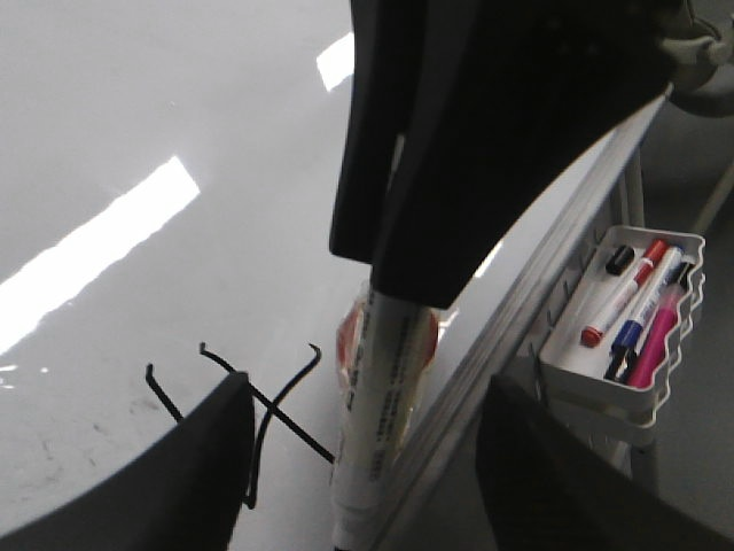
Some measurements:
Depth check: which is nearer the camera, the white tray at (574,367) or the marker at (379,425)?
marker
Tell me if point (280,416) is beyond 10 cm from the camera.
Yes.
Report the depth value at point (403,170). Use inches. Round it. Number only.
5
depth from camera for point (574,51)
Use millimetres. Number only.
104
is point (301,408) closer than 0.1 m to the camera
No.
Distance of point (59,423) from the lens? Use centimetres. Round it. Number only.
21
